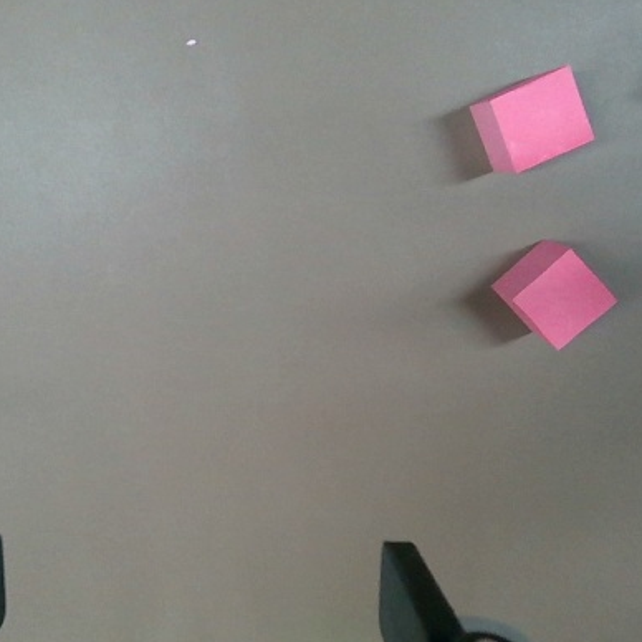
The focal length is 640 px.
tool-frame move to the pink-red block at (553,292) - Right by 27 cm, up by 6 cm, forward by 35 cm
